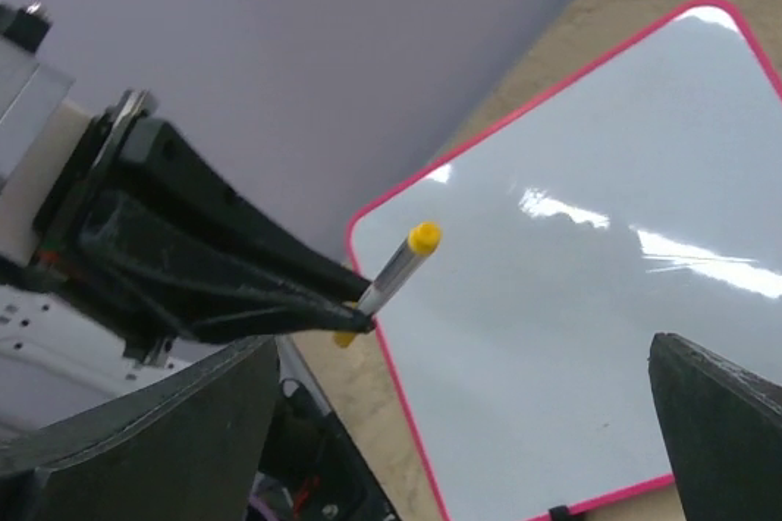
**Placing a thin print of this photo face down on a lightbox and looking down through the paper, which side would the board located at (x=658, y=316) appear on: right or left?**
left

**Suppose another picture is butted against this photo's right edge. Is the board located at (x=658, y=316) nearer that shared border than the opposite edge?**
yes

